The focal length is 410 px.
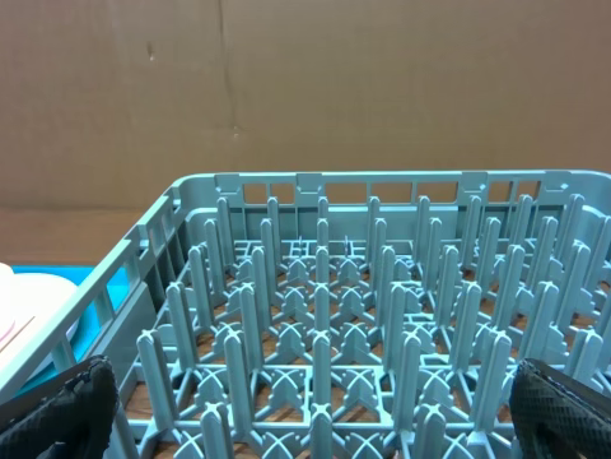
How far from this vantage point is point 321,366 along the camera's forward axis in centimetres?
26.5

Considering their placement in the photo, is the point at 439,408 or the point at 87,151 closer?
the point at 439,408

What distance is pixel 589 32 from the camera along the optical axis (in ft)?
1.605

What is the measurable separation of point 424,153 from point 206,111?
1.017 feet

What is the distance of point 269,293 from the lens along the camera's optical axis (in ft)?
1.322

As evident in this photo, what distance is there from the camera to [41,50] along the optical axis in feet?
1.839

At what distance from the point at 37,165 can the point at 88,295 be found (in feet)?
1.594

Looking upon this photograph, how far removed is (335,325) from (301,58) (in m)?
0.347

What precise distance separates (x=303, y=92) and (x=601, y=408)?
532 mm

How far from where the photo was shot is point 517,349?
350 mm

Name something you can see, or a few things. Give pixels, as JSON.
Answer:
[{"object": "grey dish rack", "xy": [404, 189]}]

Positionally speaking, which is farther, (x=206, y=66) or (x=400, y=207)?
(x=206, y=66)

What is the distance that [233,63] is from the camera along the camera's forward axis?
0.543m

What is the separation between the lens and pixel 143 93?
1.882 ft

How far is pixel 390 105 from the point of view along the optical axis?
55.1 centimetres

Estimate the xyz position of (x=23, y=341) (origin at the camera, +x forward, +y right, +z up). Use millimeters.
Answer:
(364, -248, -98)

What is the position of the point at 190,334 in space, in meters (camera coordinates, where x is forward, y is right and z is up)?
(0.325, -0.090, -0.082)

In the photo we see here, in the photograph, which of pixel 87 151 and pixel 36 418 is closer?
pixel 36 418
